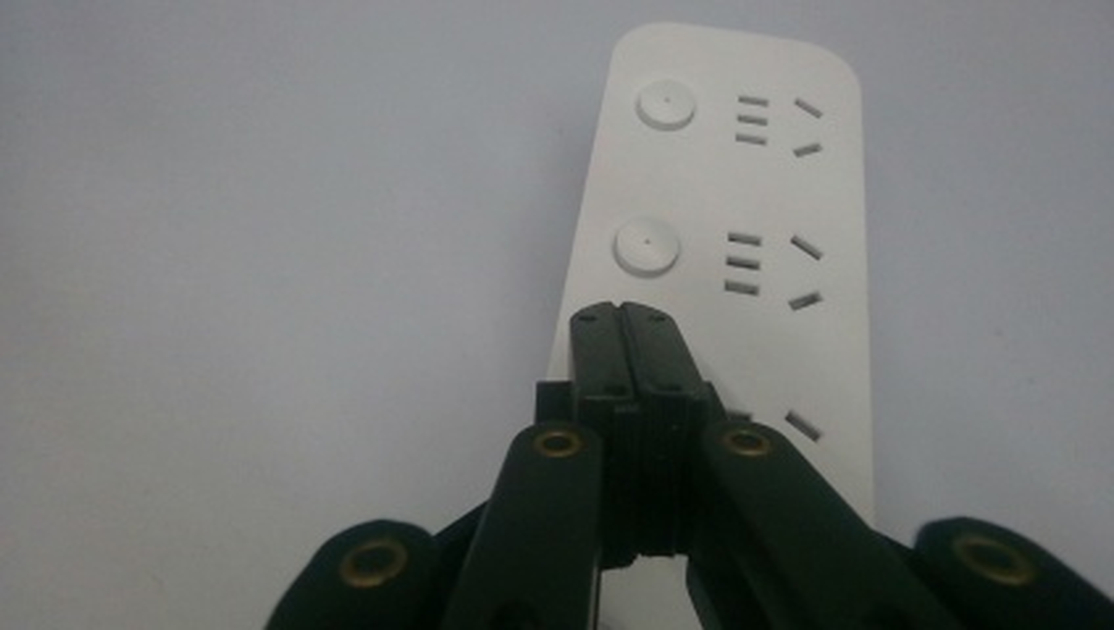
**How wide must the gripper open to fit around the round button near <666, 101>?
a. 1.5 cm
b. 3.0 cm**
a

